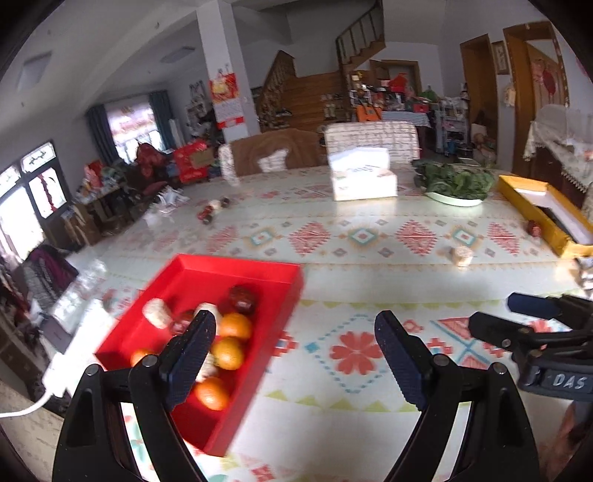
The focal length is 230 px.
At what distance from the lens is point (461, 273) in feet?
0.830

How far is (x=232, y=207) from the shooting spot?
58.0 cm

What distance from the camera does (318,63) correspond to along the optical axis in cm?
384.2

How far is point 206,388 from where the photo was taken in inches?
6.49

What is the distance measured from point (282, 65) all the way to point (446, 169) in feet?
15.787

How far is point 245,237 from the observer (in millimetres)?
434

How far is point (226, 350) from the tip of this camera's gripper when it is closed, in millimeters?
117

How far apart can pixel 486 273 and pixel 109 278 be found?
0.751 meters

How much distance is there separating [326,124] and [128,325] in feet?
11.670

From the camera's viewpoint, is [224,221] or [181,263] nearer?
[181,263]

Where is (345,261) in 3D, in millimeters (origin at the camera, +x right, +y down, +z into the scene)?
(72, 17, 325)

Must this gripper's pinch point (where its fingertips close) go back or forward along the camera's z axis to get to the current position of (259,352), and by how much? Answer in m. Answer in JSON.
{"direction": "forward", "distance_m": 0.062}

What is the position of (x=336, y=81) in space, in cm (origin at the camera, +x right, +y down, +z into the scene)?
(76.1, -313.8, 333.6)

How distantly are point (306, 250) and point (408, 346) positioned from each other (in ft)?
0.966

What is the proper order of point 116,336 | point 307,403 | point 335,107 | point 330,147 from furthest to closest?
1. point 335,107
2. point 330,147
3. point 116,336
4. point 307,403

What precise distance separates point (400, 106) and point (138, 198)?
12.686 feet

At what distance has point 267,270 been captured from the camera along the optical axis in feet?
0.999

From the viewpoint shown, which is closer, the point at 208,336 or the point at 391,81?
the point at 208,336

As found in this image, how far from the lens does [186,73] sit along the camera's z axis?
4.672 meters

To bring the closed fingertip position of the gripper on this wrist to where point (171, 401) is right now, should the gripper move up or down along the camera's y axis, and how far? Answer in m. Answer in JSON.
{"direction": "down", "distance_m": 0.018}

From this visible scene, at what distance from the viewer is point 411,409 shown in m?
0.144

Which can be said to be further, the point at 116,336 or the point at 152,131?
the point at 152,131

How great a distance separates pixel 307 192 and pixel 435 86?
4.911 m

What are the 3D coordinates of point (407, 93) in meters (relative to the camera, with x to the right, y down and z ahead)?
(1.498, -2.084, 2.244)

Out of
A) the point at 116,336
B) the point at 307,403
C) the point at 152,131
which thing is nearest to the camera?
the point at 307,403

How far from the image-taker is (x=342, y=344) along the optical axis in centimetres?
21.9

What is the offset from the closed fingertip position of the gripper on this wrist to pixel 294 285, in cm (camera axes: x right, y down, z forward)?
(-0.1, 0.7, 13.3)
